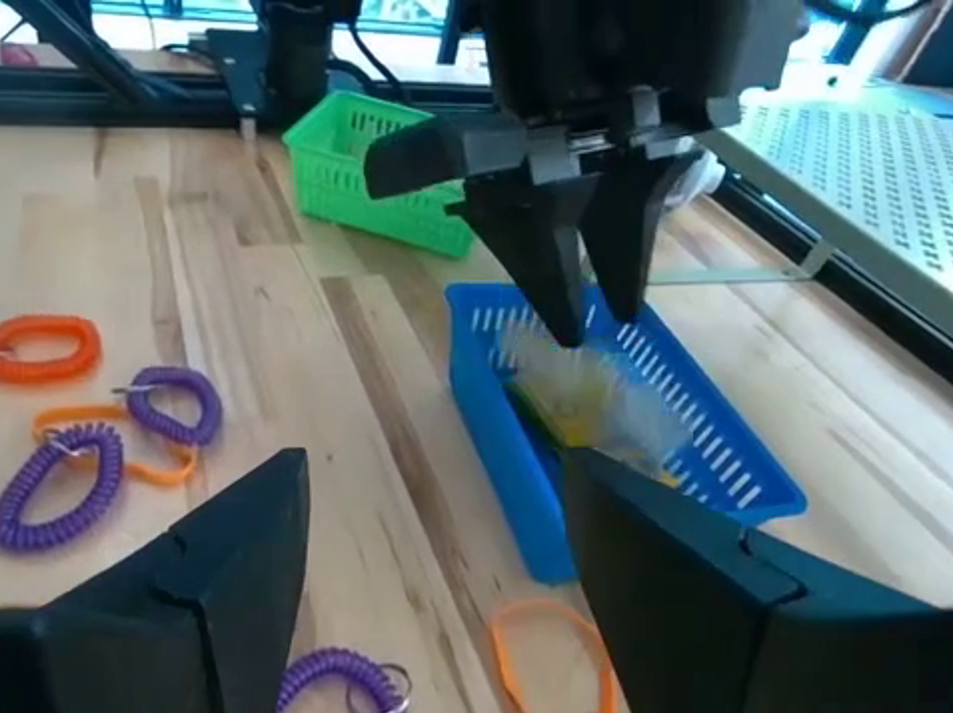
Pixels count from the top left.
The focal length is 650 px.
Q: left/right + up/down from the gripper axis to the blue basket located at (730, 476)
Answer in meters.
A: 0.143 m right and 0.096 m down
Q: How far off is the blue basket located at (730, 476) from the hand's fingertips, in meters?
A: 0.234 m
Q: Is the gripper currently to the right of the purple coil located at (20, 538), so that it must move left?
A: yes
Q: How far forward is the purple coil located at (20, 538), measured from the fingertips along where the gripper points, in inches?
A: 4.3 in
